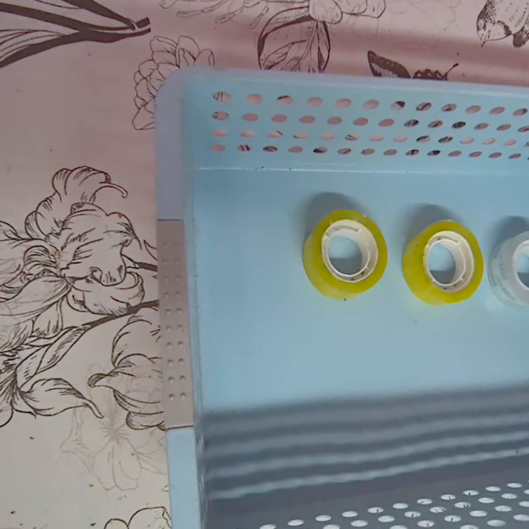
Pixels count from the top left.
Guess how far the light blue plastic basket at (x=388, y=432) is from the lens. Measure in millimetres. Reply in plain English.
Measured from the camera, the light blue plastic basket at (x=388, y=432) is 303 mm away.
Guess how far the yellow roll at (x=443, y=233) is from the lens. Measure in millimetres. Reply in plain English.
Measured from the camera, the yellow roll at (x=443, y=233) is 312 mm away.
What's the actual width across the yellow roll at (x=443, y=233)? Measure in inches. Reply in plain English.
The yellow roll at (x=443, y=233) is approximately 2.0 in in width.
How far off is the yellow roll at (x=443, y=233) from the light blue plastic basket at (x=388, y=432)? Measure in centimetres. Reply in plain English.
Measured in 3D, the distance from the light blue plastic basket at (x=388, y=432) to the yellow roll at (x=443, y=233) is 11.9 cm.
